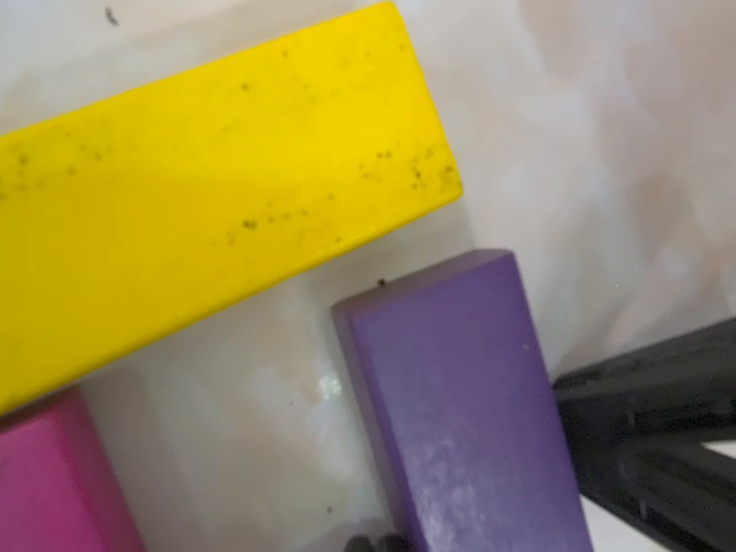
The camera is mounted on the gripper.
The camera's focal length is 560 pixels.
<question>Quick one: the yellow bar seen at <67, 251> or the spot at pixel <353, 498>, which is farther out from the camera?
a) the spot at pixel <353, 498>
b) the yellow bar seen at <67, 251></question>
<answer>a)</answer>
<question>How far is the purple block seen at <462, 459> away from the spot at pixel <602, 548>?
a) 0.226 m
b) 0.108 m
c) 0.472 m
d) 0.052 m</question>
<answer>d)</answer>
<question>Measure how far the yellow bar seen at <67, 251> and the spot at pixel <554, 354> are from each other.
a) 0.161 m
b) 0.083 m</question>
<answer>b)</answer>
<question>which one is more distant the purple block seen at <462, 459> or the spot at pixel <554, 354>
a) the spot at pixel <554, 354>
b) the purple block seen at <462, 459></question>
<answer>a)</answer>
